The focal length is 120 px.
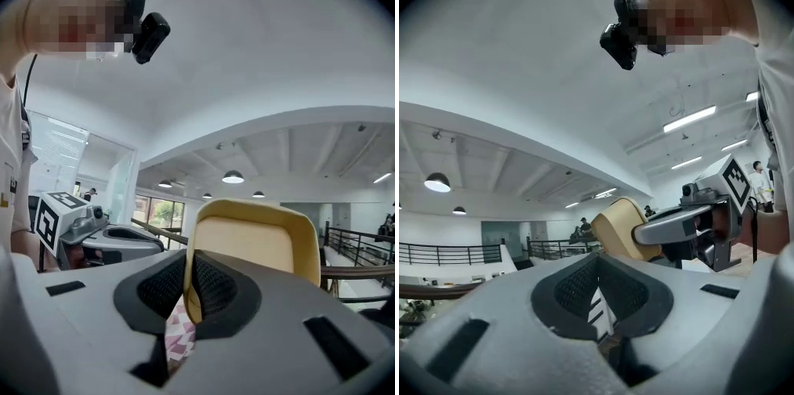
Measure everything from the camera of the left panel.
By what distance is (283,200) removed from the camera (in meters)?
5.395

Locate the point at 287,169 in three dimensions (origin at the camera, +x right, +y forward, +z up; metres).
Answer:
(4.113, 4.676, 1.237)

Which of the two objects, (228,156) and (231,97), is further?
(228,156)

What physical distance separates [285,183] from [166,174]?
6216 mm

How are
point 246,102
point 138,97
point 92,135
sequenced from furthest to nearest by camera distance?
1. point 138,97
2. point 92,135
3. point 246,102

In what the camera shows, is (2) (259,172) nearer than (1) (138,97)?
No

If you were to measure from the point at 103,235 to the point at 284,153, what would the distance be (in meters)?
5.059

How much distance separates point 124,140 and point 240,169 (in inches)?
188.10

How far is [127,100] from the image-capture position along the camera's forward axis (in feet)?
5.955

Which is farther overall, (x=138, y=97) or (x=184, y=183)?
(x=184, y=183)

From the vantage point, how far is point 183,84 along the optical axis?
172.4 cm

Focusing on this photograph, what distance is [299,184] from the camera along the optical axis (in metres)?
4.900

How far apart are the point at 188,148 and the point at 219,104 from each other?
0.691m

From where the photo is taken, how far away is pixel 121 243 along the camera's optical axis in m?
0.127

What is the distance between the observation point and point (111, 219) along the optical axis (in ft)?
7.821

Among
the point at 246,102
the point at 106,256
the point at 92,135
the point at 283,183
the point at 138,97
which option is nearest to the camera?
the point at 106,256

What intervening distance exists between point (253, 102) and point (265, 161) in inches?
164.73

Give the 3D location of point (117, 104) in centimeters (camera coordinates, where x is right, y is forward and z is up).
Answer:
(-157.0, 170.1, 185.2)

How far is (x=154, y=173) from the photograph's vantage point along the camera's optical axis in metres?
5.652

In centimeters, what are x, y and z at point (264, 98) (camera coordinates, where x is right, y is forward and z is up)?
(65.5, 85.4, 94.0)

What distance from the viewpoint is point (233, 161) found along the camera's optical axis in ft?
15.624

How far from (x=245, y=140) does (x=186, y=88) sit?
2381 mm

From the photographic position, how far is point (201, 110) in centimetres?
137.8
